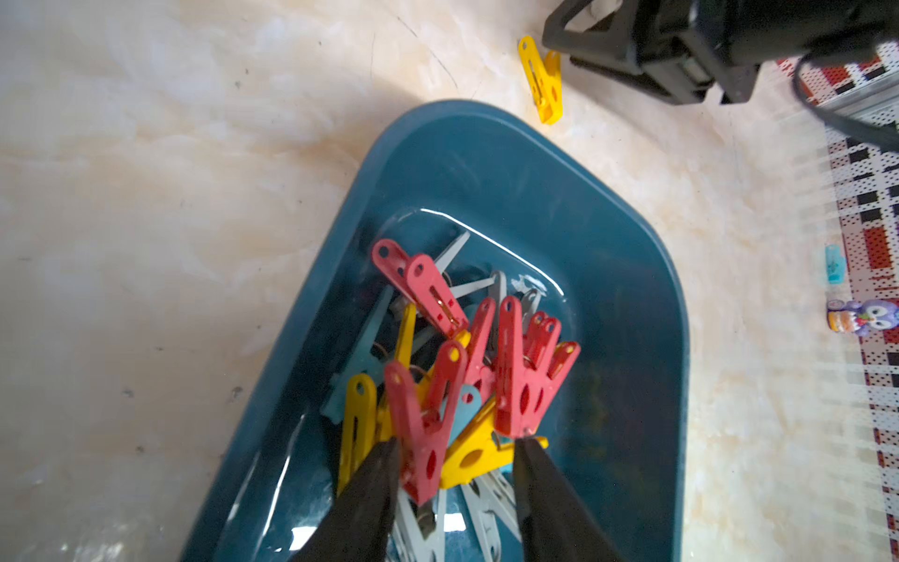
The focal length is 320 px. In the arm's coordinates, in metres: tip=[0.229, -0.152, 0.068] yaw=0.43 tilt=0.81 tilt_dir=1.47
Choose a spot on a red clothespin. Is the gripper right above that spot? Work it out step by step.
Red clothespin: at (422, 439)
Spot straight below the gripper: (428, 440)
Error right in the picture ≈ -0.002 m
Error up in the picture ≈ 0.001 m
Picture right, in the arm's axes = (cos(yaw), sin(yaw)) = (cos(0.43), sin(0.43)) = (0.909, 0.417)
Picture up, in the arm's axes = (-sin(yaw), cos(yaw)) = (-0.417, 0.909)
Move = error right * picture right + error up * picture up = -0.002 * (0.909, 0.417) + 0.001 * (-0.417, 0.909) = (-0.002, 0.000) m
New position = tip + move = (0.229, -0.152) + (-0.002, 0.000) = (0.227, -0.152) m
Length of the move = sqrt((-0.002)^2 + 0.000^2) = 0.002 m
Lined up (within 0.02 m)? 0.002 < 0.02, so yes
